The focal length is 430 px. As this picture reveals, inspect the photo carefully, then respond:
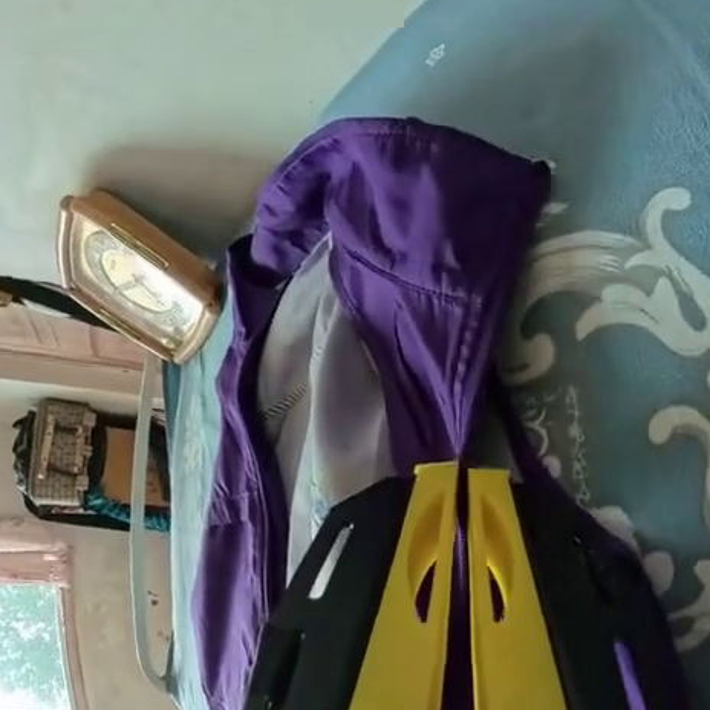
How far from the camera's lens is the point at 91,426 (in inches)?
89.05

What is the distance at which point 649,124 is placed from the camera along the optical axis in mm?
169

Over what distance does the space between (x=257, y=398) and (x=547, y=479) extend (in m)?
0.346

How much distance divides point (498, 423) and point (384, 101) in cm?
37.2

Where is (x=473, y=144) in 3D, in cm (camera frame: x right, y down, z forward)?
(5.8, -11.9, 22.5)

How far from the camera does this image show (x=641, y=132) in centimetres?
17.2

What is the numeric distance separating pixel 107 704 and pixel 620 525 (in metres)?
3.905

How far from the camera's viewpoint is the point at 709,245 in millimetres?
134

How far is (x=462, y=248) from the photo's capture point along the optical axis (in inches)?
8.36

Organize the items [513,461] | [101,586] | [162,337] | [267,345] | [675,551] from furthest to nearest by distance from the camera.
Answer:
[101,586] → [162,337] → [267,345] → [513,461] → [675,551]

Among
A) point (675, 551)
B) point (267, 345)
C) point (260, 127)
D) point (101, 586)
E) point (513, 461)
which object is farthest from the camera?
point (101, 586)

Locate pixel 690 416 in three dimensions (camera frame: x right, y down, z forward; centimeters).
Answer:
(12.2, 1.6, 12.6)

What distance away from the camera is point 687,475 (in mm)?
120

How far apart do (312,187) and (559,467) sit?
0.306 meters

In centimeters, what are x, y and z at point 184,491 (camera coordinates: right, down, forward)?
(-40.7, 29.0, 94.7)

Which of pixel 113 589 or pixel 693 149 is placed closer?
pixel 693 149

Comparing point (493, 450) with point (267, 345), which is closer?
point (493, 450)

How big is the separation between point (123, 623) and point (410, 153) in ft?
12.273

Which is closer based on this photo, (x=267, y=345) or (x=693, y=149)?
(x=693, y=149)

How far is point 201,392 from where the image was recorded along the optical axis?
35.58 inches

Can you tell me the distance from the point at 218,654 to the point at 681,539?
1.974 feet

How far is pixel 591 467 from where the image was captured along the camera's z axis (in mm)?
157

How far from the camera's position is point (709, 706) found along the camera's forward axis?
3.10 inches
